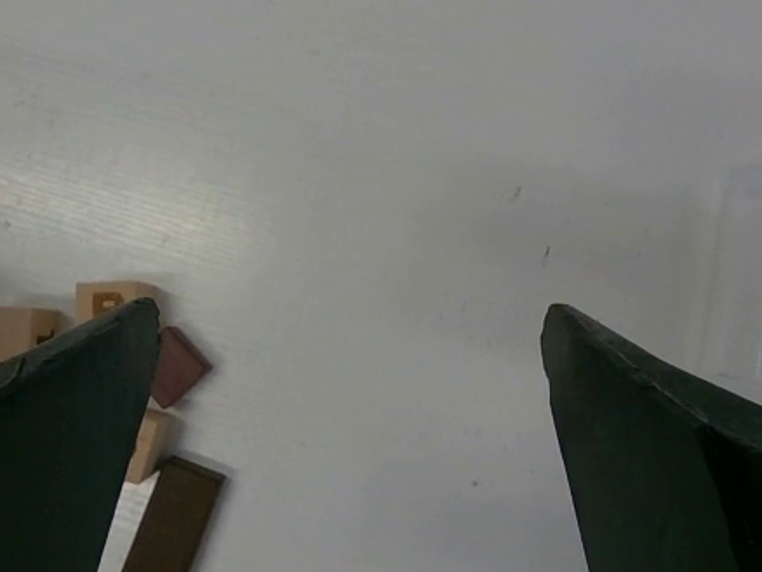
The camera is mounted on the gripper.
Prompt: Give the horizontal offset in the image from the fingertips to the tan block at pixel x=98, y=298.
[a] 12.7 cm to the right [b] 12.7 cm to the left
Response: b

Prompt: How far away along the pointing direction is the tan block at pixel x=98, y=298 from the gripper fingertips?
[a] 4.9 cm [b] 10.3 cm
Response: b

